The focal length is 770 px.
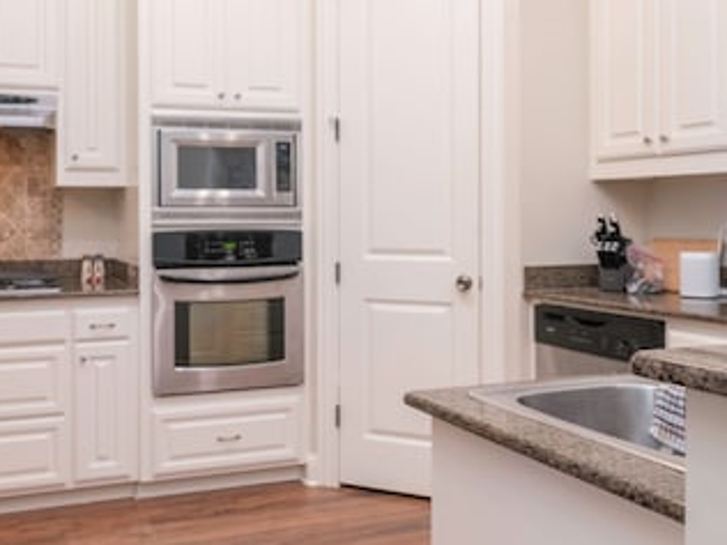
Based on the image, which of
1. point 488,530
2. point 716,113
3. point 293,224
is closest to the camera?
point 488,530

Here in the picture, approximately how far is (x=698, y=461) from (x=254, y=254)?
269cm

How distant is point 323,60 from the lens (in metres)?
3.41

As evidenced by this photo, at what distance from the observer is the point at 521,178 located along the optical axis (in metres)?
3.24

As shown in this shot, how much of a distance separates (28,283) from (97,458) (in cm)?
93

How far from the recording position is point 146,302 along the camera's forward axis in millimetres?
3216

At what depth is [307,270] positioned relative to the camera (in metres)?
3.49

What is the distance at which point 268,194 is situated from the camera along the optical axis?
11.1 feet

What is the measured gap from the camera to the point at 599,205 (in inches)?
137

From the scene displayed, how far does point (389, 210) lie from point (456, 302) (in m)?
0.48

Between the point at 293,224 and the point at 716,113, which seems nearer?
the point at 716,113

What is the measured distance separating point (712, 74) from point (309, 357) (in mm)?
1939

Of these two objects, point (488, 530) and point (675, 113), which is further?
point (675, 113)

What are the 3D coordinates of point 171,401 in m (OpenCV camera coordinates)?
(-0.83, 0.55, 3.28)

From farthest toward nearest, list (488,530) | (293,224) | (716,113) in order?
(293,224) → (716,113) → (488,530)

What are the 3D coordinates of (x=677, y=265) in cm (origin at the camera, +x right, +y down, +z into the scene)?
(122, -4, 329)

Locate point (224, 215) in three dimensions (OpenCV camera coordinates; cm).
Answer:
(-62, -25, 332)

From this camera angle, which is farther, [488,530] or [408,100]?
[408,100]

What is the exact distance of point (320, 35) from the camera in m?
3.41

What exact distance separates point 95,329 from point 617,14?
250 centimetres

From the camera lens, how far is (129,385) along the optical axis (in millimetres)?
3215

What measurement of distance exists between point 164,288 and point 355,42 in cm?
137

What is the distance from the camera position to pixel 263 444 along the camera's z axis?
3.47 meters
